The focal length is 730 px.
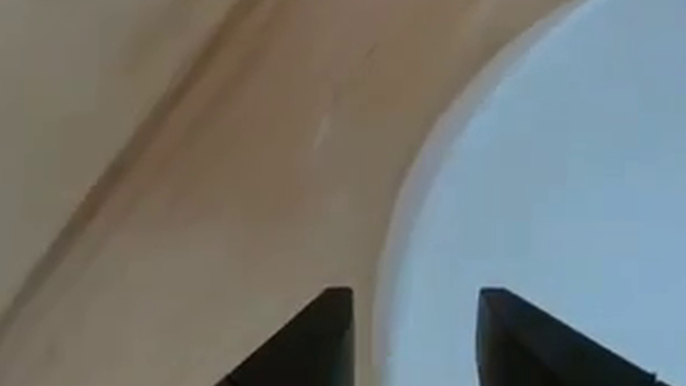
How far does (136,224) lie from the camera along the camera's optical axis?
0.586 ft

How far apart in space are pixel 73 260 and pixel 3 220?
18 mm

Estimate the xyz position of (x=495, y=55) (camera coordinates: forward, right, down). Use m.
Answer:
(0.185, 0.039, -0.035)

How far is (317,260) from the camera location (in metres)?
0.190

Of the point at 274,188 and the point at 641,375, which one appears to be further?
the point at 274,188

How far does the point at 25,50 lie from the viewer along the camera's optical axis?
0.165 metres

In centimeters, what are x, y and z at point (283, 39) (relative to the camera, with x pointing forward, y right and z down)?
(17.5, -1.4, -3.6)

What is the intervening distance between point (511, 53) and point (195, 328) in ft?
0.347

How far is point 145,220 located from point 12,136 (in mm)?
35

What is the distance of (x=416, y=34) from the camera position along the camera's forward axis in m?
0.181

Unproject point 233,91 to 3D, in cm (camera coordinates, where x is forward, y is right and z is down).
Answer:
(17.5, -2.6, -2.4)

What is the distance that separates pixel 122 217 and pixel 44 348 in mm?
39

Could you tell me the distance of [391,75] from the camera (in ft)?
0.596

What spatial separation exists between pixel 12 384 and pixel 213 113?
8.4 centimetres

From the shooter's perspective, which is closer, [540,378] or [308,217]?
[540,378]

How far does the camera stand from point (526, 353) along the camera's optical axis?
8.1 centimetres

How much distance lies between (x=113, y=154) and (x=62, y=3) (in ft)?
0.117

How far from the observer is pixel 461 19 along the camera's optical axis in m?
0.183

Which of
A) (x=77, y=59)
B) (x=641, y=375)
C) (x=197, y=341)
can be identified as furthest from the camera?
(x=197, y=341)

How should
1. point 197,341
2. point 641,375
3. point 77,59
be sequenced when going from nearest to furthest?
point 641,375, point 77,59, point 197,341

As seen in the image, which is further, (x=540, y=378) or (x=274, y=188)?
(x=274, y=188)

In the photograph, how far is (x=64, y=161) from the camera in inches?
6.76

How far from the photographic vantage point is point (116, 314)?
183mm
